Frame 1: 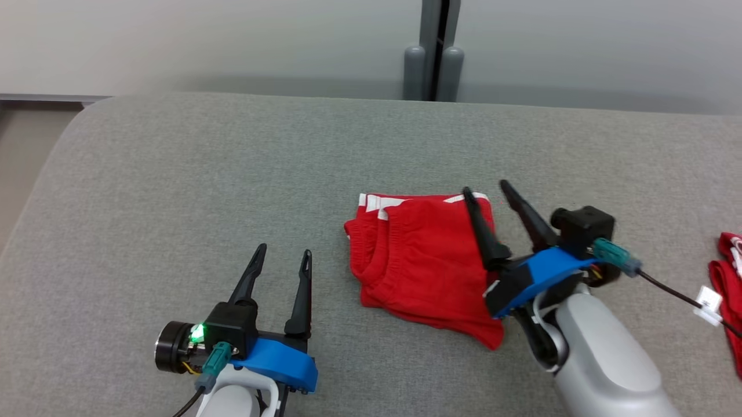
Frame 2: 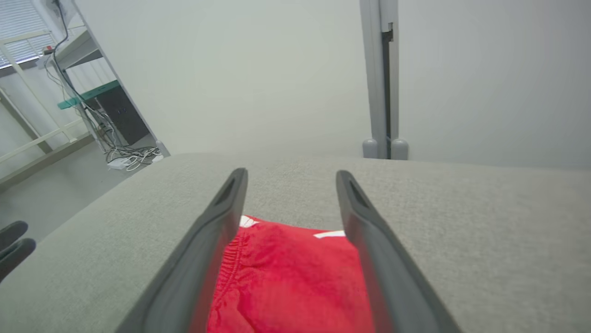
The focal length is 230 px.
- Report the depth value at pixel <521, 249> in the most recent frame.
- Approximately 0.168 metres
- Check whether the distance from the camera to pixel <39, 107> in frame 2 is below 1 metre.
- No
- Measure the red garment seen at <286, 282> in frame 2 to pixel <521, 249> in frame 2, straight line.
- Approximately 0.184 metres
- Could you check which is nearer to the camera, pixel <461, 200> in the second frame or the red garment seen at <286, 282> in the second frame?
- The red garment seen at <286, 282> in the second frame
